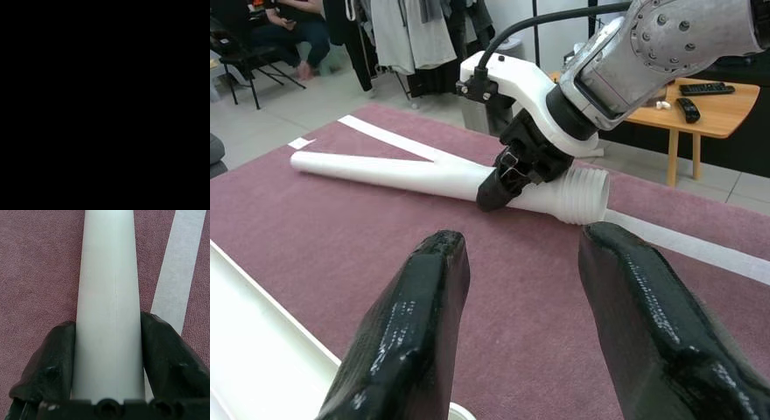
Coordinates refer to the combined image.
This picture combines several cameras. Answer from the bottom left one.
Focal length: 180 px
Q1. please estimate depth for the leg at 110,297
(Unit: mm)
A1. 87

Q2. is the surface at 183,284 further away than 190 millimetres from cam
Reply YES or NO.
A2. NO.

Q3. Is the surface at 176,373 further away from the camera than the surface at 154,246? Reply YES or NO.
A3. NO.

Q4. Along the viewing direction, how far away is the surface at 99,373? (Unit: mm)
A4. 77

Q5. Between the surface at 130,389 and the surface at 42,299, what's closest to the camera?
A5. surface at 130,389

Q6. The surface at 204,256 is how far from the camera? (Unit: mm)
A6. 124

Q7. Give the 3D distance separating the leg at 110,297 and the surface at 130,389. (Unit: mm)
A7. 43

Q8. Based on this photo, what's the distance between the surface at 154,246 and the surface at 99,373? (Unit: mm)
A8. 94

